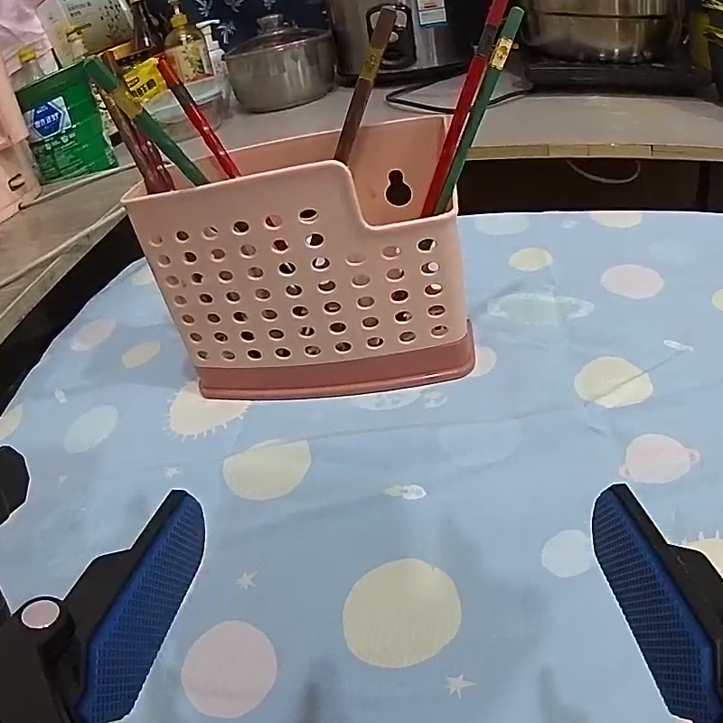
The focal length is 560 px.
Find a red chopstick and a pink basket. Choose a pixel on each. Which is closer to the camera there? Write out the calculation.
Red chopstick: pixel (498, 1), depth ≈ 25.1 cm
Pink basket: pixel (297, 275), depth ≈ 29.8 cm
Compare the depths: 25.1 < 29.8
Answer: red chopstick
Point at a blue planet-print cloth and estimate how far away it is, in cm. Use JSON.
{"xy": [398, 703], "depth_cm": 19.4}
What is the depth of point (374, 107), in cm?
75.0
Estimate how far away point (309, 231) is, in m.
0.282
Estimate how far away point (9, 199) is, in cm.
60.7
